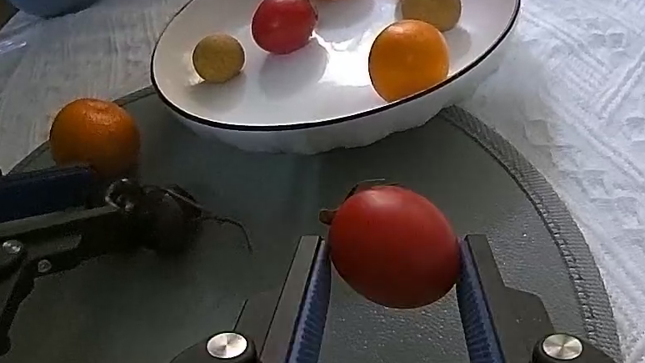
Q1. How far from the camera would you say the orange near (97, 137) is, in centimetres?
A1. Maybe 19.7 cm.

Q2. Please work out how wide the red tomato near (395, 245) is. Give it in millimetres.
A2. I'd say 27 mm.

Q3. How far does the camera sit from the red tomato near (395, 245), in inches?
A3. 4.2 in or so.

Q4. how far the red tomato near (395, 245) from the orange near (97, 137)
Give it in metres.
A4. ~0.159 m

